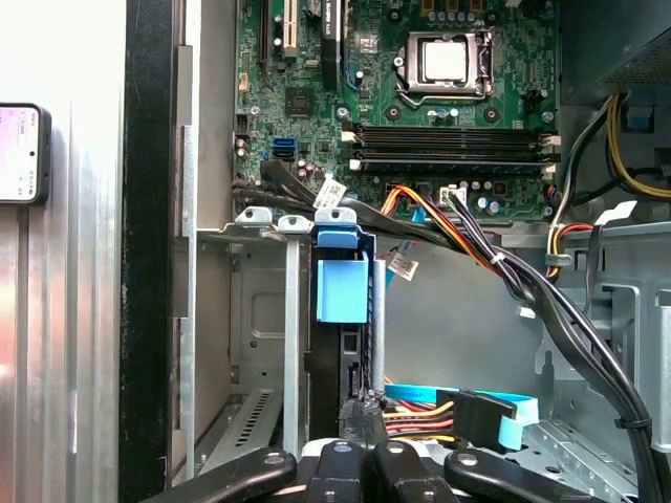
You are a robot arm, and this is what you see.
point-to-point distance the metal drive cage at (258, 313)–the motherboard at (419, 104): 204 mm
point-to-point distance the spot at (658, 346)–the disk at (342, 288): 134 mm
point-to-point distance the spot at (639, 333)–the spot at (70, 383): 400 mm
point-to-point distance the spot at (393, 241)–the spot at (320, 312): 119 mm
